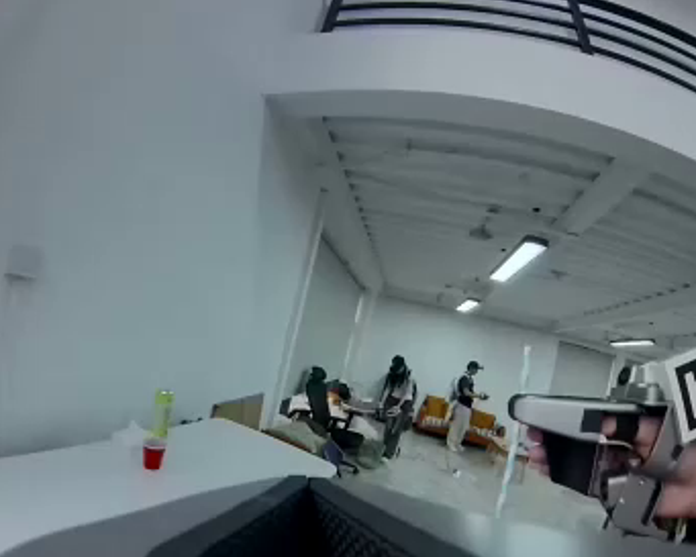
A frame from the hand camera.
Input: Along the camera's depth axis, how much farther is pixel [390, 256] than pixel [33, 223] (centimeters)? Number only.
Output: 400
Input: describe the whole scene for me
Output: A tilted wide-angle view of a large white-walled room with long ceiling lights and a black railing on an upper level. A white table on the left holds a few small items, and a hand with a gripper-like device comes in from the right. In the background, people stand near an orange-brown couch and some cluttered furniture.
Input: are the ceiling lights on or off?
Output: The ceiling lights are on.
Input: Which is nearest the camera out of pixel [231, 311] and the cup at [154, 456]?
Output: cup at [154, 456]
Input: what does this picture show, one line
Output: A big white indoor space with a table in front, a hand-held device at the right edge and people working in the back.
